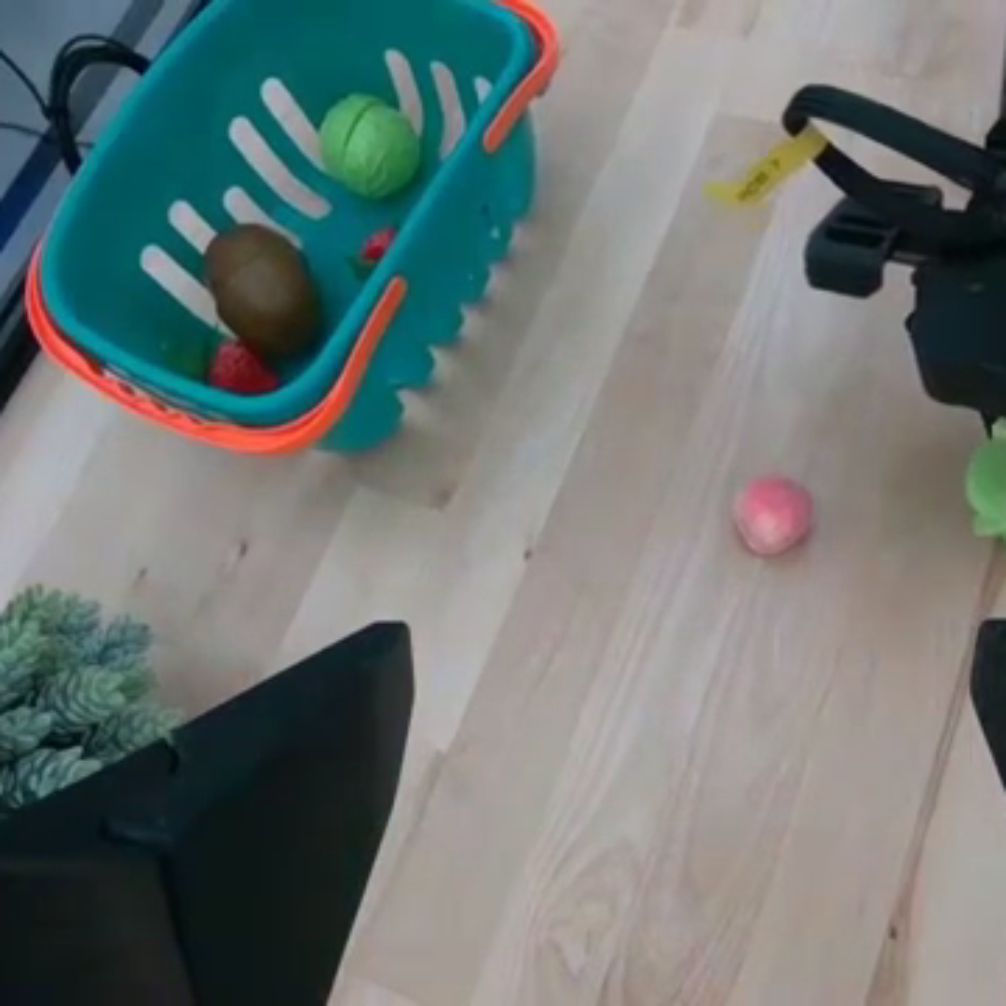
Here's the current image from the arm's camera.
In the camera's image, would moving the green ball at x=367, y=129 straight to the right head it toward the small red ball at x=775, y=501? yes
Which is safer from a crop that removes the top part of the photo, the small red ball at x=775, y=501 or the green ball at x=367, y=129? the small red ball
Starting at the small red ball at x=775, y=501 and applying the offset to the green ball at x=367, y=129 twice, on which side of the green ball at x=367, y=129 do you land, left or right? left
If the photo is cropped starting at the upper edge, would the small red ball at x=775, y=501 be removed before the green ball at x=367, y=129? no
